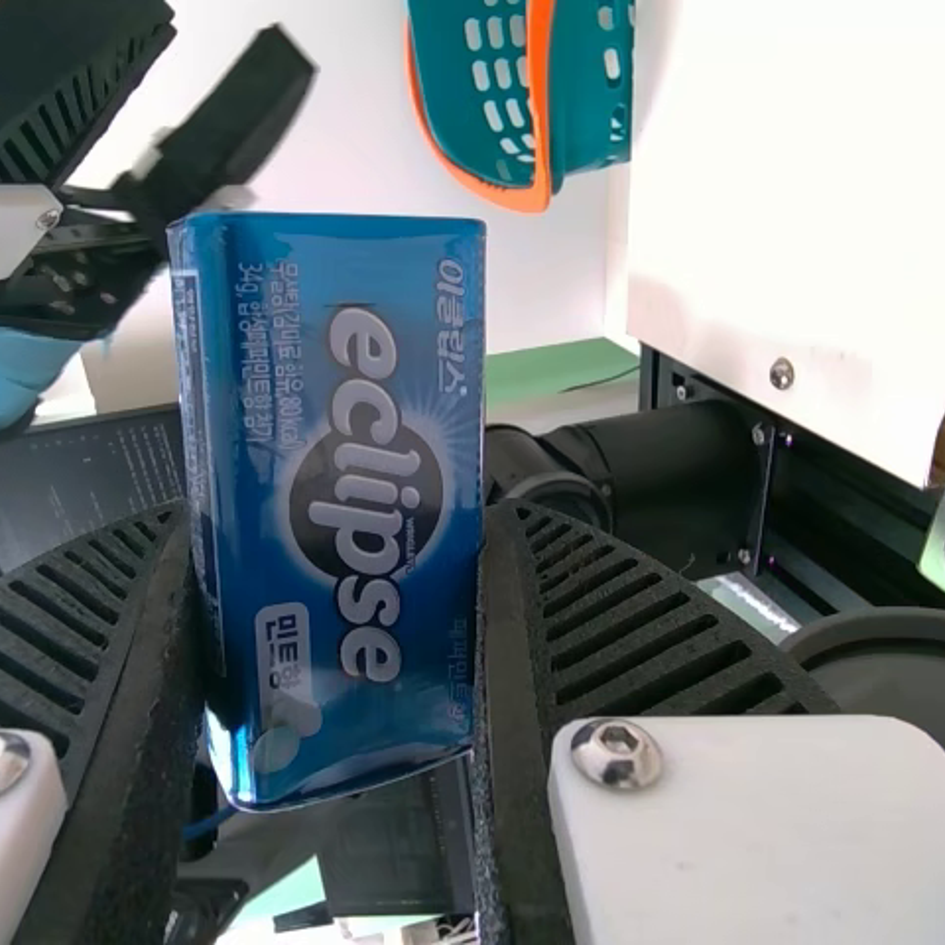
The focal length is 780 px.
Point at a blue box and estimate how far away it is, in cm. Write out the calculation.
Pixel: (327, 329)
Edges: (326, 215), (326, 796)
Size in pixels = 796 − 215 = 581 px
True size ≈ 7.2 cm
Depth = focal length × true size ÷ size in pixels = 780 × 7.2 ÷ 581 = 9.7 cm
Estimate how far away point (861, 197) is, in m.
0.303
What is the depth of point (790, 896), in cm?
5.1
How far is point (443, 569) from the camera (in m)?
0.101
